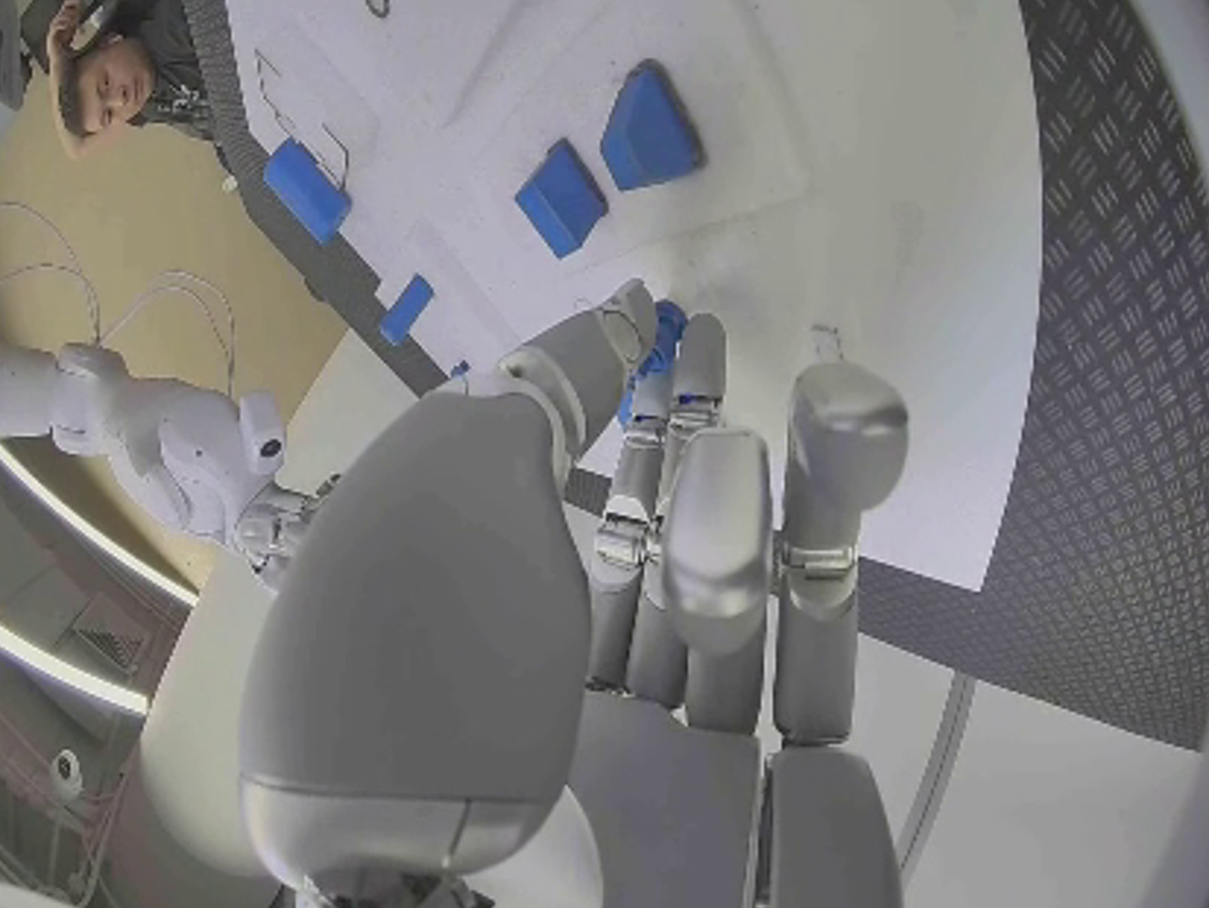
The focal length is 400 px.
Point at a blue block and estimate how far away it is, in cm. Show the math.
Position in the image: (560, 194)
Edge pixels: (539, 167), (587, 237)
Span in pixels = sqrt((587 - 539)^2 + (237 - 167)^2) = 85 px
Physical span ≈ 2.1 cm
Distance from the camera = focal length * physical span / span in pixels = 400 * 2.1 / 85 = 9.9 cm
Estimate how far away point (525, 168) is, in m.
0.123
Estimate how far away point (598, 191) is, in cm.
11.0
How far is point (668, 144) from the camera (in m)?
0.079
